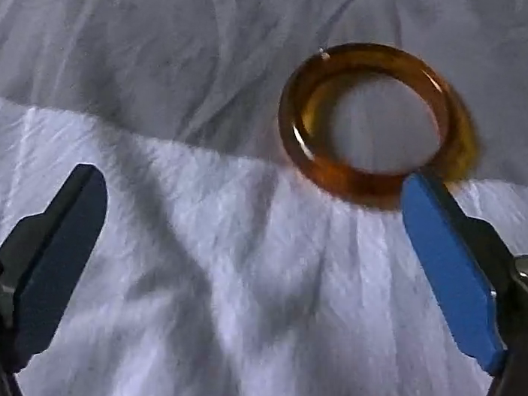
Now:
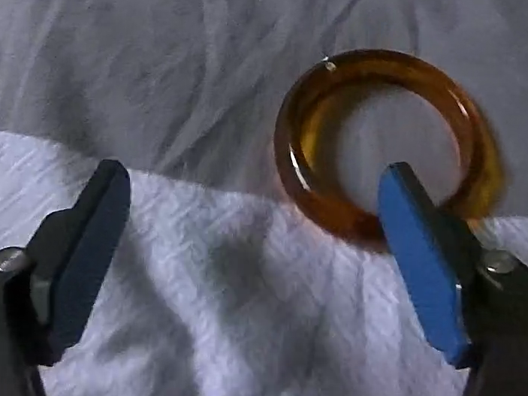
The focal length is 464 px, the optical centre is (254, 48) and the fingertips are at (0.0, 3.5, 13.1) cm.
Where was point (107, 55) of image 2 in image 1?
[134, 47]
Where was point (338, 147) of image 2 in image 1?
[333, 123]
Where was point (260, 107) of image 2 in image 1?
[266, 90]
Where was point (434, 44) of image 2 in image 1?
[415, 39]
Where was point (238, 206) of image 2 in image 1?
[248, 169]
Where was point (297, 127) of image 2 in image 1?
[298, 106]
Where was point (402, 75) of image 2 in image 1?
[387, 64]
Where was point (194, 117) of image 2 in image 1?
[210, 97]
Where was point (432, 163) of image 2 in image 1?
[414, 136]
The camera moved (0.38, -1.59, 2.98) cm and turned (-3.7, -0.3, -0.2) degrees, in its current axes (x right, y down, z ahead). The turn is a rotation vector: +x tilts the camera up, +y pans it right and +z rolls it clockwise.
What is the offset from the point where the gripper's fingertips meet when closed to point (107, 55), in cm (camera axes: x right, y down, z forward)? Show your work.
In image 1: (134, 47)
Lens distortion: small
Without the rotation = (134, 47) rotated by (3.7, 0.3, 0.2) degrees = (136, 17)
Shift in y = 17 − 55 = -38 px
Pixels from centre = 17 − 48 = -31 px
Depth = (focal length × move down − pixels from centre × move ahead) ÷ shift = (464 × (-1.59) − (-31) × 2.98) ÷ (-38) = (-737.76 − (-92.38)) ÷ (-38) = -645.38 ÷ (-38) = 17.0 cm
Right of the camera ≈ -5.6 cm
Down from the camera ≈ 0.3 cm
Offset = (right, down, depth) − fingertips = (-5.6, 0.3, 17.0) − (0.0, 3.5, 13.1) = (-5.6, -3.2, 3.9) cm
Between the fingers? no
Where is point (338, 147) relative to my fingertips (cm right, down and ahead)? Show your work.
In image 1: (333, 123)
Lens distortion: small
Without the rotation = (333, 123) rotated by (3.7, 0.3, 0.2) degrees = (335, 93)
Shift in y = 93 − 147 = -54 px
Pixels from centre = 93 − 48 = 45 px
Depth = (focal length × move down − pixels from centre × move ahead) ÷ shift = (464 × (-1.59) − 45 × 2.98) ÷ (-54) = (-737.76 − 134.1) ÷ (-54) = -871.86 ÷ (-54) = 16.1 cm
Right of the camera = (x − centre x) × depth ÷ focal length = (338 − 254) × 16.1 ÷ 464 = 2.9 cm
Down from the camera = (y − centre y) × depth ÷ focal length = (147 − 48) × 16.1 ÷ 464 = 3.4 cm
Offset = (right, down, depth) − fingertips = (2.9, 3.4, 16.1) − (0.0, 3.5, 13.1) = (2.9, -0.1, 3.0) cm
Between the fingers? no
